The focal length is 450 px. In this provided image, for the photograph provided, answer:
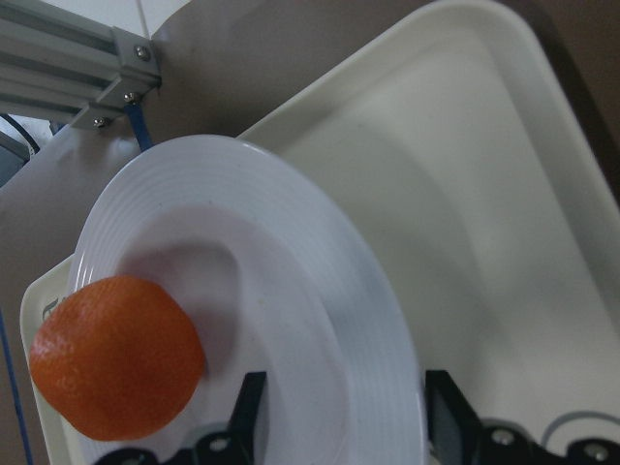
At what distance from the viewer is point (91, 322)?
19.3 centimetres

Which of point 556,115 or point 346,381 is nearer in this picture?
point 556,115

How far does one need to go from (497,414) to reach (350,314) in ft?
0.185

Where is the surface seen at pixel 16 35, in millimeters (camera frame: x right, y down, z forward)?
(-126, -85, 191)

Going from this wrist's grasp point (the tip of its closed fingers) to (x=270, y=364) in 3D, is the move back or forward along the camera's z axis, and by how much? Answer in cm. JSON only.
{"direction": "forward", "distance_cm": 5.3}

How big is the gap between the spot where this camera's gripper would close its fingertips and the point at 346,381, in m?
0.017

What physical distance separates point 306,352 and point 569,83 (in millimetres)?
145

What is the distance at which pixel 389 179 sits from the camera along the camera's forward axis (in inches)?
7.34

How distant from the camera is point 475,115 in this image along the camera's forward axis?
16.8 centimetres

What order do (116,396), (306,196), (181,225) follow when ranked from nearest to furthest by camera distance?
(306,196), (116,396), (181,225)

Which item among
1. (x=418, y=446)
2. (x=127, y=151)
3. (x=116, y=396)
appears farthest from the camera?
(x=127, y=151)

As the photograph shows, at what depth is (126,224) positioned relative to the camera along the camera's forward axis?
8.91 inches

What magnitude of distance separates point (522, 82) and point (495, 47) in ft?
0.054

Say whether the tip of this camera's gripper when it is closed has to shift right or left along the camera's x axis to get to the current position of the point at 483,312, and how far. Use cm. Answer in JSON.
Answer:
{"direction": "right", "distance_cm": 5.2}

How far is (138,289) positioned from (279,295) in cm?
6.8

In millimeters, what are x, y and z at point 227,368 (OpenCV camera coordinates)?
(-43, 68, 228)

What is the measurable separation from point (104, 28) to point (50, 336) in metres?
0.156

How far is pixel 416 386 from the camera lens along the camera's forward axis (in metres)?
0.148

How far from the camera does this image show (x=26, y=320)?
33.4cm

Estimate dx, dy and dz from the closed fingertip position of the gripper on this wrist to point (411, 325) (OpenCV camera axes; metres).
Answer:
(0.028, -0.020, 0.023)

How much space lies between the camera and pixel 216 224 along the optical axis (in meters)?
0.206

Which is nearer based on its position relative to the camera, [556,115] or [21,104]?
[556,115]

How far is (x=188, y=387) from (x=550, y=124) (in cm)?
19.2

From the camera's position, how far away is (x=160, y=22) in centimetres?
26.0

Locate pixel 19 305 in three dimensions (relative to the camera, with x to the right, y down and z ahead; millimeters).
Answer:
(-237, 58, 364)

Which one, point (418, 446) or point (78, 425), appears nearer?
point (418, 446)

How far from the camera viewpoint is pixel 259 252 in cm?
19.9
